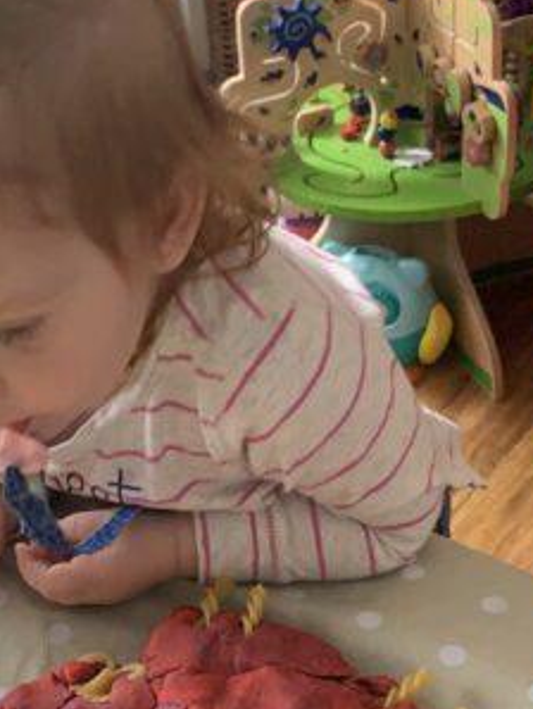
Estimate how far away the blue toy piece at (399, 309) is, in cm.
163.3
